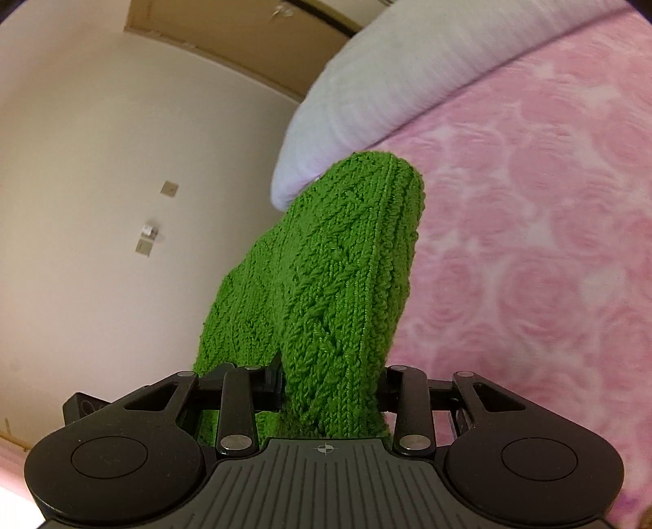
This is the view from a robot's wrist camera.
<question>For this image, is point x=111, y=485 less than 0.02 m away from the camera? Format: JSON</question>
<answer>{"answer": false}</answer>
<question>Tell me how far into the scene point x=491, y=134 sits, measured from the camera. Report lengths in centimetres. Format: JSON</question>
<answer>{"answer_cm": 42.0}</answer>
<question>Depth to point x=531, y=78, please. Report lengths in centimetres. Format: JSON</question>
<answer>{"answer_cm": 34.8}</answer>
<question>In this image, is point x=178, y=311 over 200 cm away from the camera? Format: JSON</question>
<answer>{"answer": false}</answer>
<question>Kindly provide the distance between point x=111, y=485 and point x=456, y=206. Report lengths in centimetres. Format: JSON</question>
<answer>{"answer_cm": 51.9}</answer>
